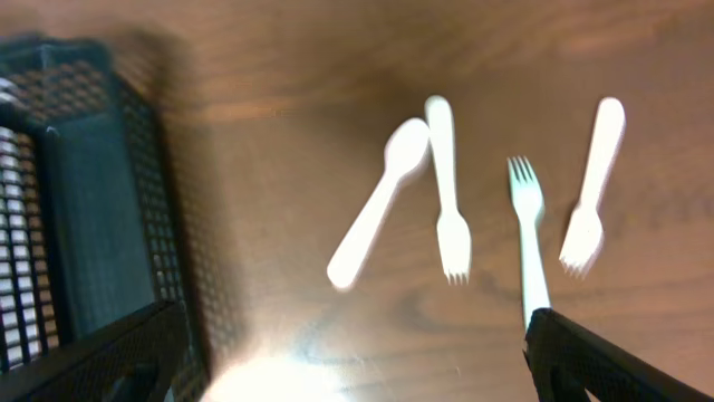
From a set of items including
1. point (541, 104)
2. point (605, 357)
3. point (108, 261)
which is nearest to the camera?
point (605, 357)

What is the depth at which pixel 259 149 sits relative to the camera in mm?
330

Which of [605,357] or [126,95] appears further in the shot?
[126,95]

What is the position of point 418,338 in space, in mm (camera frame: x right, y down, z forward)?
(56, 119, 308)

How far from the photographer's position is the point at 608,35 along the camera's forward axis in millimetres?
345

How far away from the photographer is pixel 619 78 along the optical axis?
339mm

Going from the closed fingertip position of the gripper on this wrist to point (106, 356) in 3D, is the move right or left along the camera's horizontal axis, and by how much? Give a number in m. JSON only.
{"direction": "left", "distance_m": 0.047}

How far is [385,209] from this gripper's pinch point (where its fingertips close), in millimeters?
232

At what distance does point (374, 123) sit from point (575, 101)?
0.19 metres

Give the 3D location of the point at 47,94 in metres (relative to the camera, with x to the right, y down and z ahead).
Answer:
(-0.248, -0.085, 0.290)

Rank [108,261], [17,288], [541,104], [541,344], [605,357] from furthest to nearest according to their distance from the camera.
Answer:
[541,104] → [108,261] → [17,288] → [541,344] → [605,357]

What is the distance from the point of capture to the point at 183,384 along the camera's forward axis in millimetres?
269

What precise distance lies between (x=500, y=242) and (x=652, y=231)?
0.14 meters

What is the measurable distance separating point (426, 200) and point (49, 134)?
0.34 metres

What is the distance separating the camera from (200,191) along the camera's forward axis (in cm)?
32.5

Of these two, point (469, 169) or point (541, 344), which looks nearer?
point (541, 344)

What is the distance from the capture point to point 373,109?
1.100 ft

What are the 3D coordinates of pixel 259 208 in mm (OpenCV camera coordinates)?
(-84, 8, 323)

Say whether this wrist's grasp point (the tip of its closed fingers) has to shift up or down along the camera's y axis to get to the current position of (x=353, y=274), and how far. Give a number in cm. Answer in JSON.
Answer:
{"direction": "down", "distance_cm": 3.0}

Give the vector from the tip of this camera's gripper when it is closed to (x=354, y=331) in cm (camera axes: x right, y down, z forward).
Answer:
(0.1, 7.8, 21.4)

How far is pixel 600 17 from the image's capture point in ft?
1.14

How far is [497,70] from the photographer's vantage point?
0.34 m

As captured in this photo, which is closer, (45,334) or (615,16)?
(45,334)

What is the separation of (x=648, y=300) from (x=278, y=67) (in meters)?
0.39

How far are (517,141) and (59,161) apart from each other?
1.362 feet

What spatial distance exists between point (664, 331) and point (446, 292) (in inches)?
7.46

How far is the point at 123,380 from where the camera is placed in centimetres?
7.3
